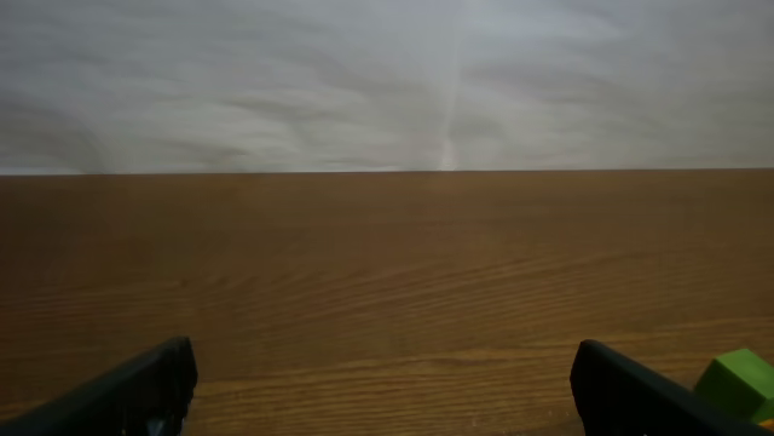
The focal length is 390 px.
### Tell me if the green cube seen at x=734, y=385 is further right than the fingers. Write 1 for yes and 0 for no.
1

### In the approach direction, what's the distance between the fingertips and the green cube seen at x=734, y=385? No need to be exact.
9 cm forward.

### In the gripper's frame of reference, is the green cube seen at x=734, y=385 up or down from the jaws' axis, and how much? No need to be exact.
11 cm down.

